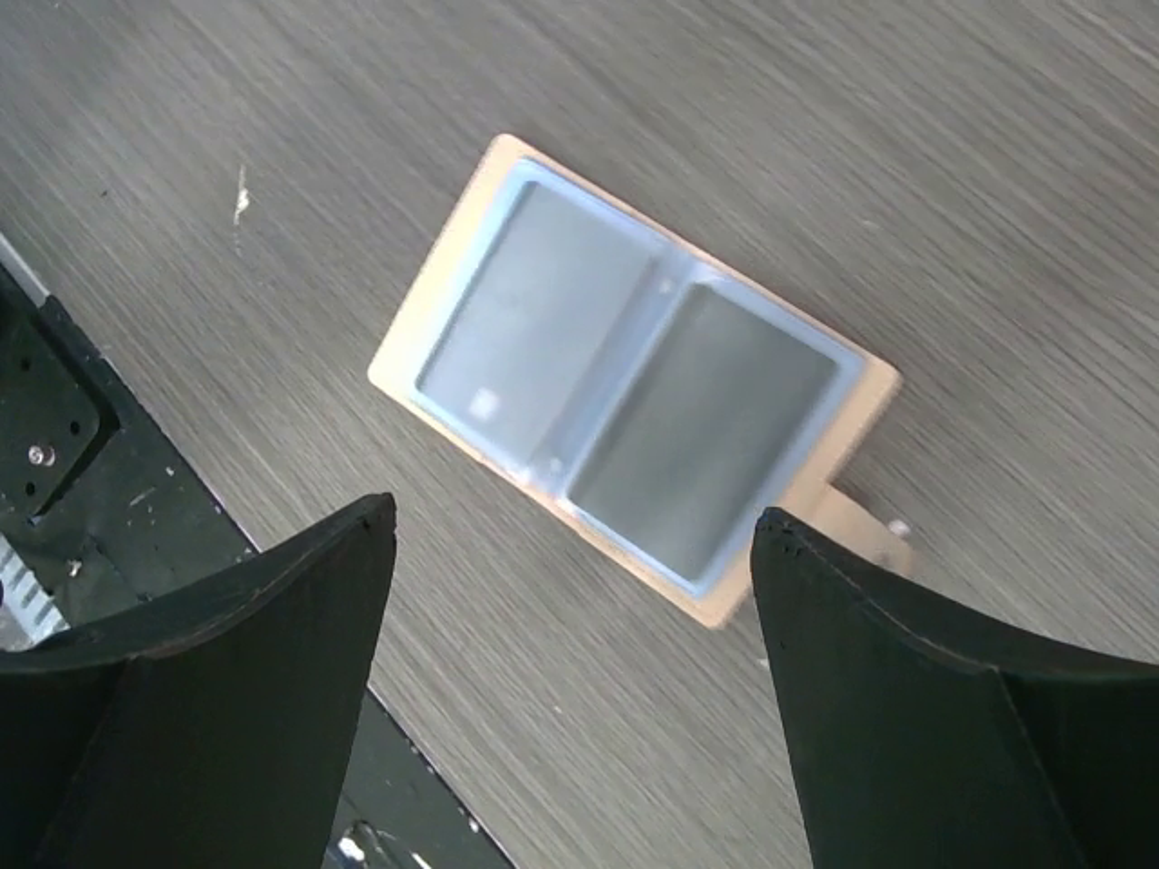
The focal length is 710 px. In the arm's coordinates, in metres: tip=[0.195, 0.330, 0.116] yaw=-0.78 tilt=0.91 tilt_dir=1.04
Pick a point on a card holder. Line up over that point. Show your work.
Card holder: at (634, 426)
Where the gripper would land: (660, 485)
Error right in the picture ≈ -0.010 m
Error up in the picture ≈ 0.020 m
Picture right, in the arm's axes = (cos(yaw), sin(yaw)) = (cos(-0.78), sin(-0.78)) = (0.711, -0.703)
Picture up, in the arm's axes = (-sin(yaw), cos(yaw)) = (0.703, 0.711)
Move = error right × picture right + error up × picture up = -0.010 × (0.711, -0.703) + 0.020 × (0.703, 0.711) = (0.007, 0.021) m
Target = tip + move = (0.195, 0.330) + (0.007, 0.021) = (0.202, 0.351) m
Length of the move = √(0.007² + 0.021²) = 0.022 m
Lined up before the move (within 0.02 m)? 0.022 ≥ 0.02, so no
